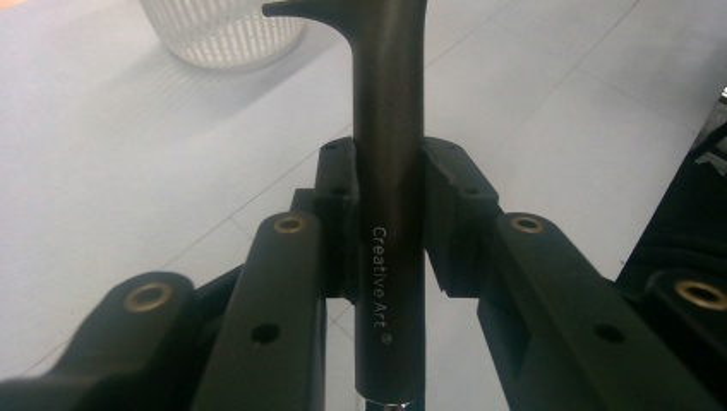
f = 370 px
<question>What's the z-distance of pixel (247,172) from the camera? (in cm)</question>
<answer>25.1 centimeters</answer>
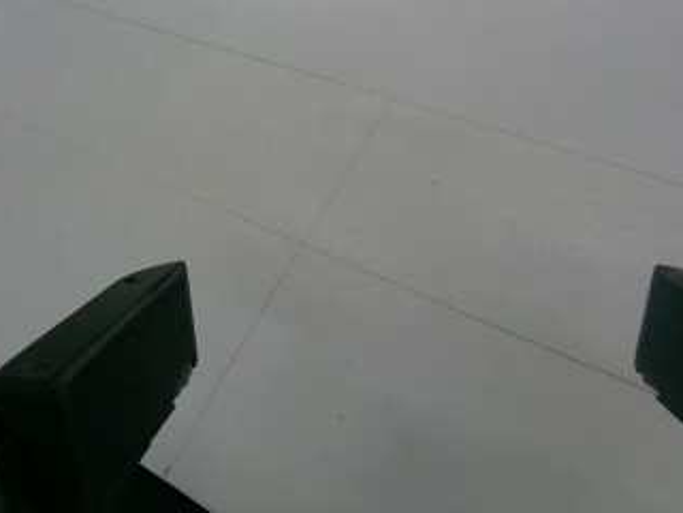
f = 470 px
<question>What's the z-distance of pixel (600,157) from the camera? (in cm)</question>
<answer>20.7 centimeters</answer>
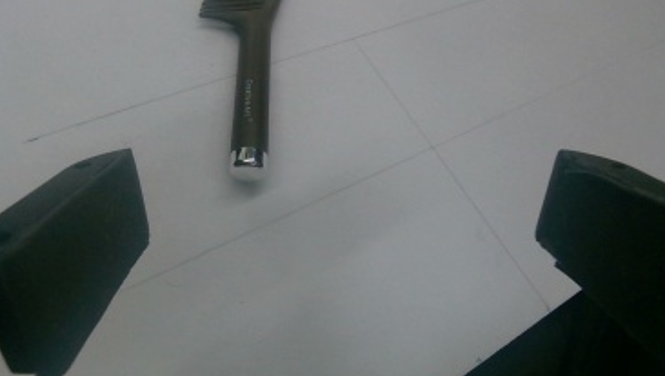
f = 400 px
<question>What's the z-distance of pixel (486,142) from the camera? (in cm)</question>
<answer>24.8 centimeters</answer>
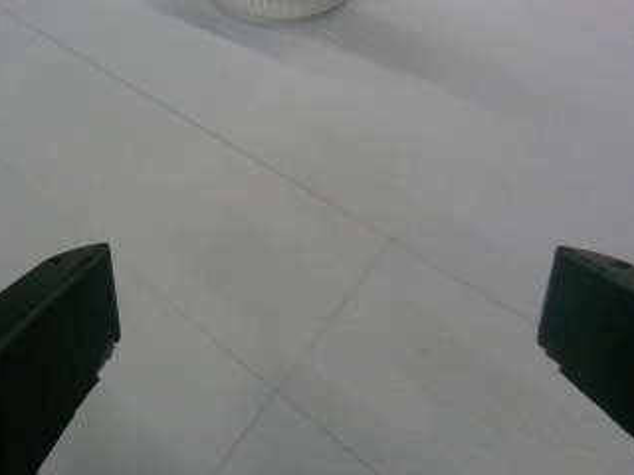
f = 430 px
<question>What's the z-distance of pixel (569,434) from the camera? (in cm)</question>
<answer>17.9 centimeters</answer>
